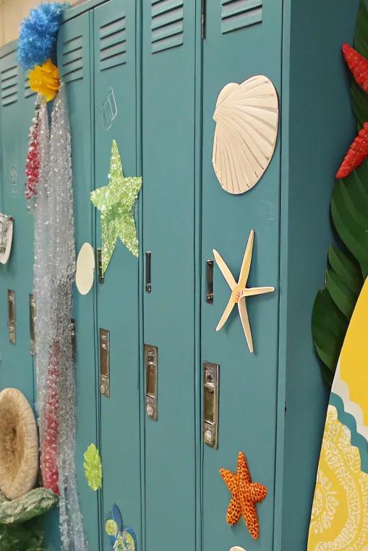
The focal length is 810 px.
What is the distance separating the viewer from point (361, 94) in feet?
6.23

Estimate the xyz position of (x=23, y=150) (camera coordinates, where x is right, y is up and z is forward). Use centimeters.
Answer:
(-65, 50, 337)

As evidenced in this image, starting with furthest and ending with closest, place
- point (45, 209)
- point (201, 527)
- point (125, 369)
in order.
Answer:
point (45, 209)
point (125, 369)
point (201, 527)

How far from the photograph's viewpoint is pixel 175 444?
7.56 feet

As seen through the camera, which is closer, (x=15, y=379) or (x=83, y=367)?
(x=83, y=367)

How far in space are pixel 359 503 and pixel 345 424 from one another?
19 cm

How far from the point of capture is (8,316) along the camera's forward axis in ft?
11.9

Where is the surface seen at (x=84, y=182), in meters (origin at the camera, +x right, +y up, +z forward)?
(-0.34, 0.31, 2.86)

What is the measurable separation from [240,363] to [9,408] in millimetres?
1739

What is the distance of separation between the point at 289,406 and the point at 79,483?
1.36m

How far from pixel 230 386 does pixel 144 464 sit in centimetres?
58

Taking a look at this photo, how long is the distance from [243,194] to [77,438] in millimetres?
1379

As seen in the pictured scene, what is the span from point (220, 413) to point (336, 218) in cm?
59

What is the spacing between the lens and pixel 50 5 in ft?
9.95

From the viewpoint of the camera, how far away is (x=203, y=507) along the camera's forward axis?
2178 millimetres

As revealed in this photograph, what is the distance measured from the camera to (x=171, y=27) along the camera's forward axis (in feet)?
7.52

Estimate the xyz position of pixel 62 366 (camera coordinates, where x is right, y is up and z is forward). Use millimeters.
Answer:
(-450, -339, 3002)

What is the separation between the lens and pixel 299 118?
6.02ft

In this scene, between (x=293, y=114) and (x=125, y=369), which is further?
(x=125, y=369)

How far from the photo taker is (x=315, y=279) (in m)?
1.88

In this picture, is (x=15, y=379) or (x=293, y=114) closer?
(x=293, y=114)

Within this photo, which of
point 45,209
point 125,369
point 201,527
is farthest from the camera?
point 45,209

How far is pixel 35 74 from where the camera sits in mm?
3003
